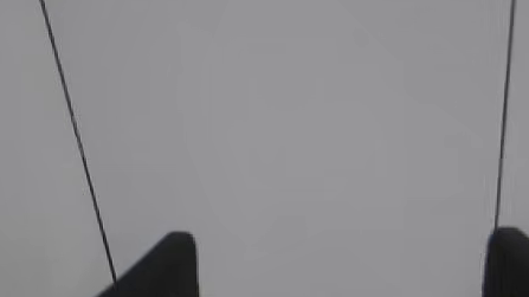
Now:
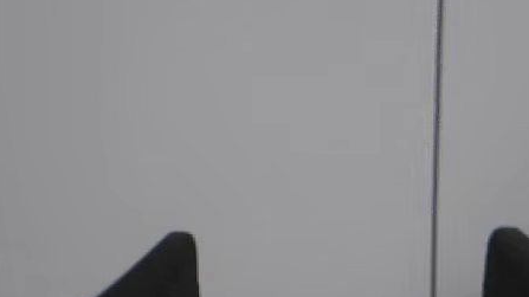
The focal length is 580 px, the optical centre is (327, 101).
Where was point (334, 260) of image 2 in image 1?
[417, 276]
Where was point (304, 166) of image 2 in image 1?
[404, 221]
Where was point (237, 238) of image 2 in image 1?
[359, 258]
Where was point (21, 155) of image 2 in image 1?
[243, 202]
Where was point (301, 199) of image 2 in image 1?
[400, 239]
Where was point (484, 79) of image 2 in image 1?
[521, 181]
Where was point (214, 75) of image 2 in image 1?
[357, 168]
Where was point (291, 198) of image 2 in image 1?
[394, 238]
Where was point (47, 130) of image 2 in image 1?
[259, 191]
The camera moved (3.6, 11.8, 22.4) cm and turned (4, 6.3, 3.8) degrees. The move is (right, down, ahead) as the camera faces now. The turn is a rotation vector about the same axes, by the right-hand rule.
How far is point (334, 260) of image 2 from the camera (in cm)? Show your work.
In image 1: (417, 276)
Lens distortion: small
Without the rotation = (417, 276) rotated by (-4, -6.3, -3.8) degrees = (367, 314)
Parallax in y = 314 − 260 = 54 px
Pixels from centre = 314 − 101 = 213 px
Depth = (focal length × move down − pixels from centre × move ahead) / parallax = (580 × 11.8 − 213 × 22.4) / 54 = (6844 − 4771.2) / 54 = 2072.8 / 54 = 38.4 cm
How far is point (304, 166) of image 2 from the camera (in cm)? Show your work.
In image 1: (404, 221)
Lens distortion: small
Without the rotation = (404, 221) rotated by (-4, -6.3, -3.8) degrees = (350, 259)
Parallax in y = 259 − 166 = 93 px
Pixels from centre = 259 − 101 = 158 px
Depth = (focal length × move down − pixels from centre × move ahead) / parallax = (580 × 11.8 − 158 × 22.4) / 93 = (6844 − 3539.2) / 93 = 3304.8 / 93 = 35.5 cm
